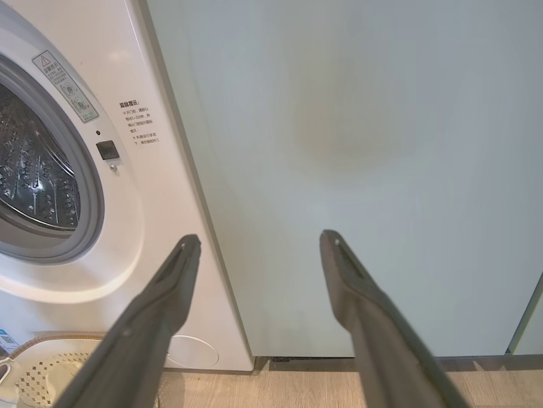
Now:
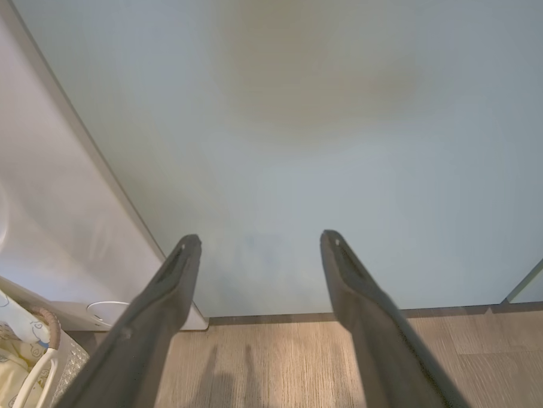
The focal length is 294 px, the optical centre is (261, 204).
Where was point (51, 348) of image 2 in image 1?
hidden
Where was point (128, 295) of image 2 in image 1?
[197, 329]
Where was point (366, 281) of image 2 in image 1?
on the gripper
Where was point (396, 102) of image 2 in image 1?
[384, 195]
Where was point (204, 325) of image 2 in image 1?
[249, 366]
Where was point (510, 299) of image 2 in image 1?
[512, 349]
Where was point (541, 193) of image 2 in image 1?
[500, 254]
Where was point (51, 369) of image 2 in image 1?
hidden
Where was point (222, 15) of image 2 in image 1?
[290, 156]
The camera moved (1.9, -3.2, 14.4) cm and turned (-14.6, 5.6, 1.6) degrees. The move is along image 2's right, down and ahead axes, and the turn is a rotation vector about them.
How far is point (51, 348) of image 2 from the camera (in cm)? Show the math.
In image 1: hidden, so can't triangulate
Depth by eye ≈ 35.0 cm
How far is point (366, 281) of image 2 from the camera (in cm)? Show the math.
In image 1: it moves with the camera, so can't triangulate
Depth by eye ≈ 7.8 cm
